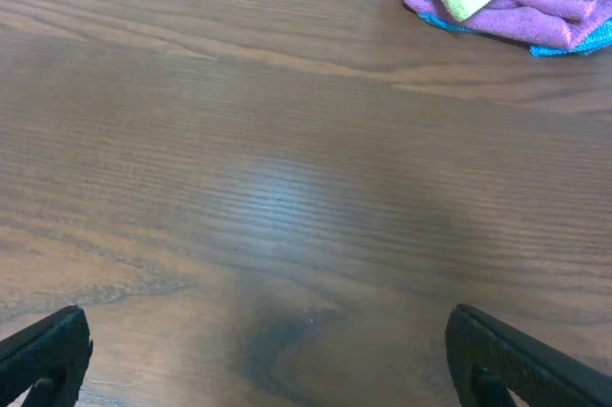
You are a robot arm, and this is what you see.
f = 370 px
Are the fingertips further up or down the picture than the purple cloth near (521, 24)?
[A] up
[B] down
[B]
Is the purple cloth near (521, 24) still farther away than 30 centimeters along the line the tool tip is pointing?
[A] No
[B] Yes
[A]
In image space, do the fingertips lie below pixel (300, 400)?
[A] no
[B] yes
[A]
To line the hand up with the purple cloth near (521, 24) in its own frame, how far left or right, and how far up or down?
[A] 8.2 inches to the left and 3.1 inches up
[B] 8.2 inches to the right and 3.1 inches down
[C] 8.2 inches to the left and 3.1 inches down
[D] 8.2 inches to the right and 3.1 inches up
[D]
